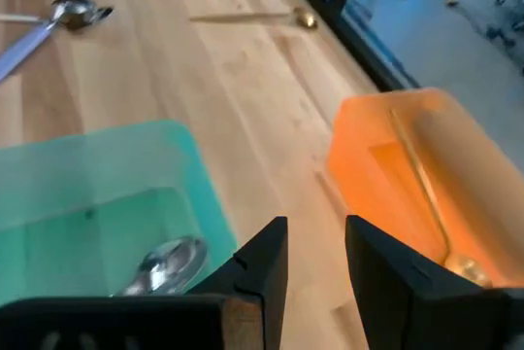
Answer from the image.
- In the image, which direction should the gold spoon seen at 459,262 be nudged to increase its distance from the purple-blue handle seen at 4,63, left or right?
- right
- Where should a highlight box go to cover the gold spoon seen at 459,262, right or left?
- right
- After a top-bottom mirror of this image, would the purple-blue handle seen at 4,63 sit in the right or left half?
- left
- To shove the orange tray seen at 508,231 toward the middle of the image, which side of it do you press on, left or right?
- right
